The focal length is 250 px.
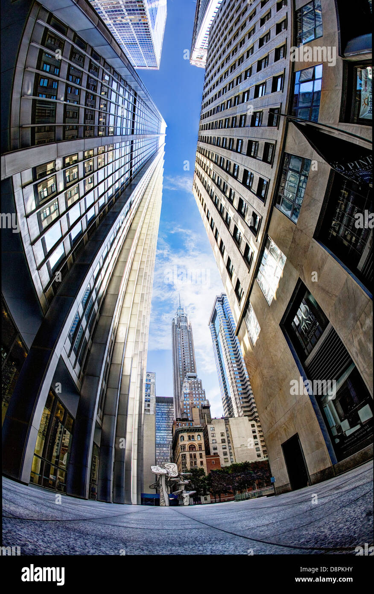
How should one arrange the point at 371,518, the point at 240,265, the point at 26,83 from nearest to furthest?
the point at 371,518
the point at 26,83
the point at 240,265

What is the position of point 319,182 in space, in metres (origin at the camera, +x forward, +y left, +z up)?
(13.67, -7.29, 6.30)

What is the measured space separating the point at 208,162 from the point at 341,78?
33356 mm

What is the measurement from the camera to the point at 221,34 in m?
40.8

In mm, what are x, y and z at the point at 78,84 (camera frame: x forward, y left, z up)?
(17344, 7548, 14814)

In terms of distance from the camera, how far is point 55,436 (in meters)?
15.9

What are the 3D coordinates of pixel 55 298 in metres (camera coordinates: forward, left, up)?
(16.23, 8.57, -0.13)

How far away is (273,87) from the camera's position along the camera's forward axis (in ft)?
65.5

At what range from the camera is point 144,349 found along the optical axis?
161 ft

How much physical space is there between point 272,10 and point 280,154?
50.0 feet

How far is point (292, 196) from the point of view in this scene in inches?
652

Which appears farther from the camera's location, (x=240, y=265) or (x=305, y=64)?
(x=240, y=265)

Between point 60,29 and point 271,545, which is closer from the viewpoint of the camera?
point 271,545

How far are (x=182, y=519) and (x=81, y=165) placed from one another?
2099 centimetres

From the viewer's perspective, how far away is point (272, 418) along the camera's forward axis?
64.9 feet

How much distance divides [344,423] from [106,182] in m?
27.2

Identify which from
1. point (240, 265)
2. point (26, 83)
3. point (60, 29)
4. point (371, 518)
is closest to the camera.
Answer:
point (371, 518)

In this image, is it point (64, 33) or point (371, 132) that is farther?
point (64, 33)

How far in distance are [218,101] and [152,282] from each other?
3936 centimetres

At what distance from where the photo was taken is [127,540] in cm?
326

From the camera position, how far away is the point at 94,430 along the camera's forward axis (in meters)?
21.0

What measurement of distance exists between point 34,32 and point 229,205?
2100 cm

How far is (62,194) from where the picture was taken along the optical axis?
16.1 metres
